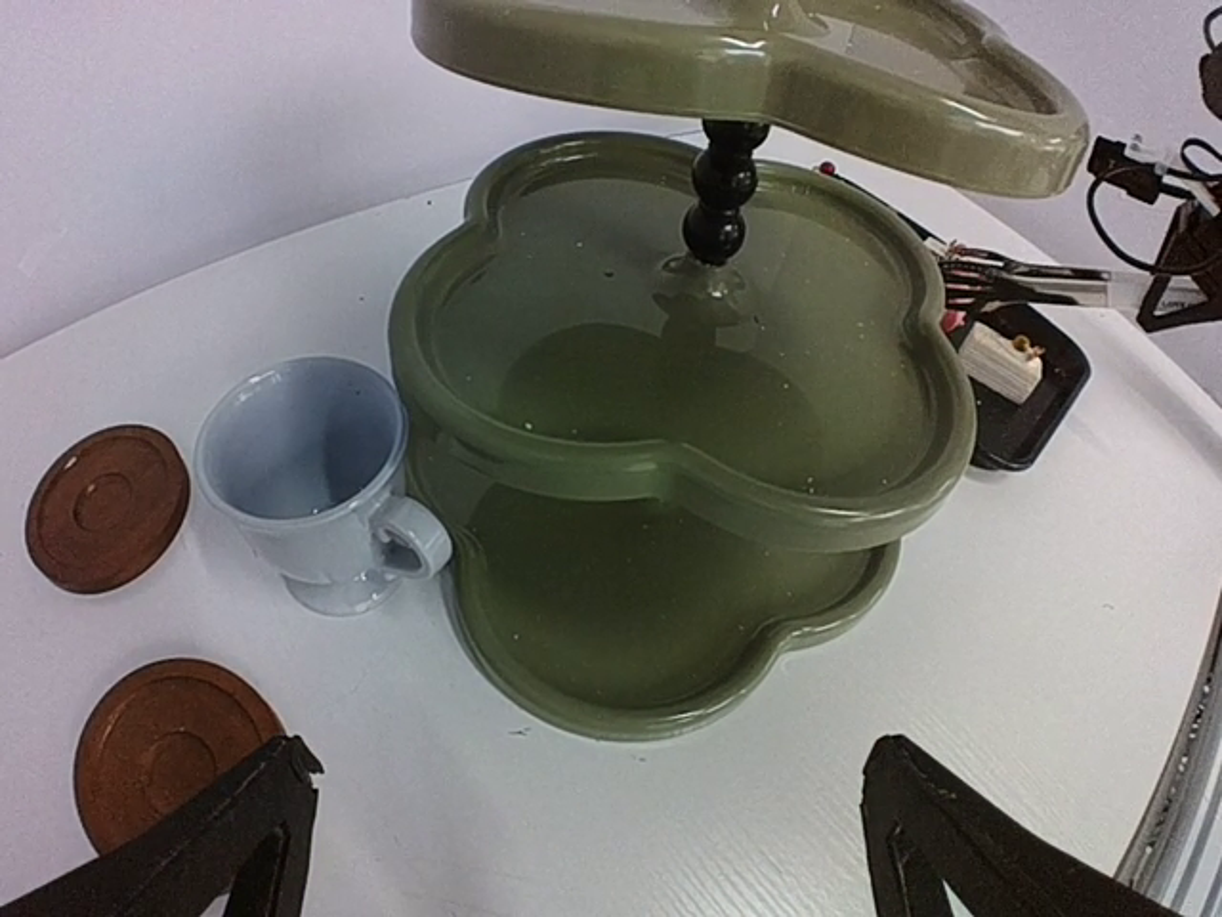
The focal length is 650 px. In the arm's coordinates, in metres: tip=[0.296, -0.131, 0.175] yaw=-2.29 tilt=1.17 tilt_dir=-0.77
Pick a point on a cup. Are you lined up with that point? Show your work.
Cup: pixel (298, 449)
Spot straight below the gripper: (546, 866)
Error right in the image ≈ -0.123 m
Error up in the image ≈ 0.161 m
Image right, in the arm's axes = (cos(yaw), sin(yaw)) = (cos(-2.29), sin(-2.29)) = (-0.659, -0.752)
Image up, in the arm's axes = (-sin(yaw), cos(yaw)) = (0.752, -0.659)
Move = error right × image right + error up × image up = -0.123 × (-0.659, -0.752) + 0.161 × (0.752, -0.659) = (0.202, -0.014) m
Goal = tip + move = (0.296, -0.131) + (0.202, -0.014) = (0.498, -0.145) m
Distance to move = √(0.202² + (-0.014)²) = 0.202 m
Lined up (within 0.02 m)? 0.202 ≥ 0.02, so no
